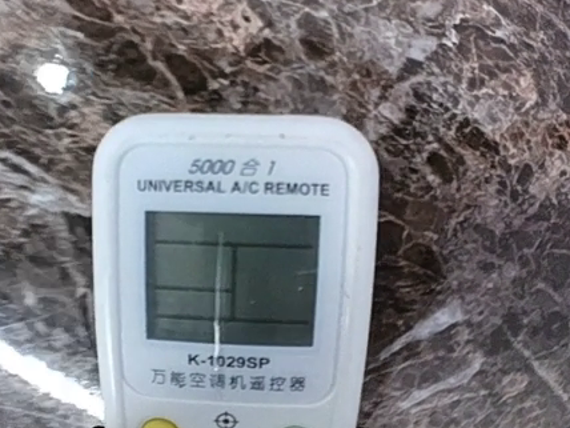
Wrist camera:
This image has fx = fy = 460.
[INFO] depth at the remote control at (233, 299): 74 millimeters
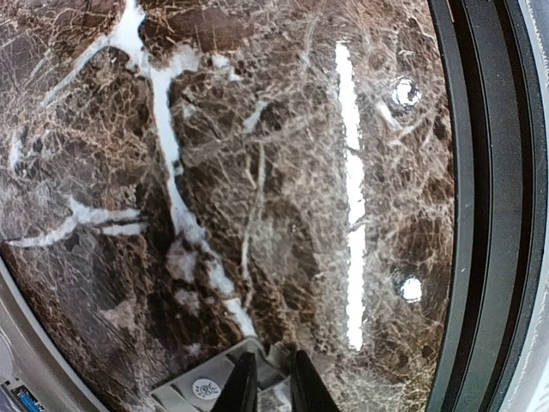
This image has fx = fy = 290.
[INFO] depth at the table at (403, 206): 92 millimeters
